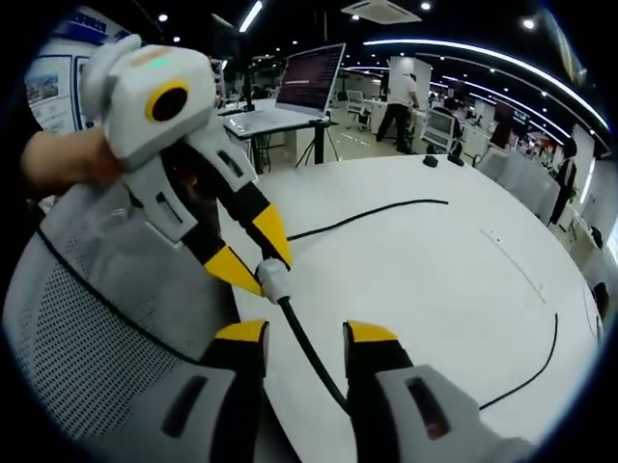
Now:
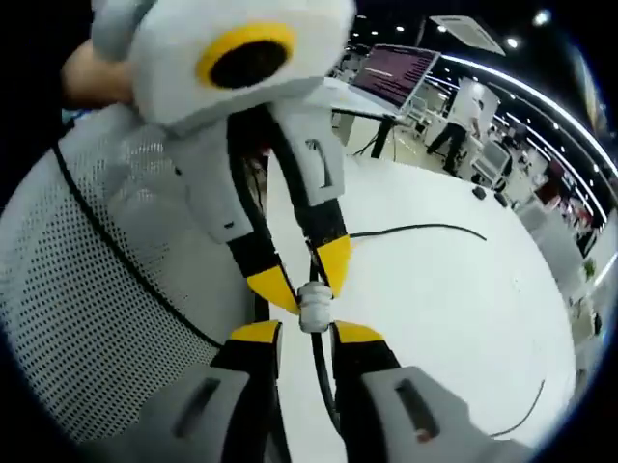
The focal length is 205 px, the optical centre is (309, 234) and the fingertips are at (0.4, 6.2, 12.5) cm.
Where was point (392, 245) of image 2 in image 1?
[352, 234]
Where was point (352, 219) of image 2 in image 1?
[303, 223]
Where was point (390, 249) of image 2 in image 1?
[351, 238]
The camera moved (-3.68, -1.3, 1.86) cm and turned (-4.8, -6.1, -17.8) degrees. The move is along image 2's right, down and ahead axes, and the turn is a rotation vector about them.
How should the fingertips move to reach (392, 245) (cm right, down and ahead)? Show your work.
Same point in image 1: (352, 234)
Lens distortion: too large to triangulate
Depth by eye: about 32.8 cm
Right of the camera: about 14.1 cm
Down from the camera: about 1.9 cm
From the fingertips = (right, down, depth) - fingertips = (14.1, 1.9, 32.8) - (0.4, 6.2, 12.5) = (13.7, -4.3, 20.3) cm
Would closing now pinch that exact spot? no
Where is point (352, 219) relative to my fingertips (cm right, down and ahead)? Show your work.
Same point in image 1: (303, 223)
Lens distortion: too large to triangulate
Depth by eye: about 35.5 cm
Right of the camera: about 7.6 cm
Down from the camera: about -2.6 cm
From the fingertips = (right, down, depth) - fingertips = (7.6, -2.6, 35.5) - (0.4, 6.2, 12.5) = (7.2, -8.8, 23.0) cm
Would closing now pinch that exact spot? no
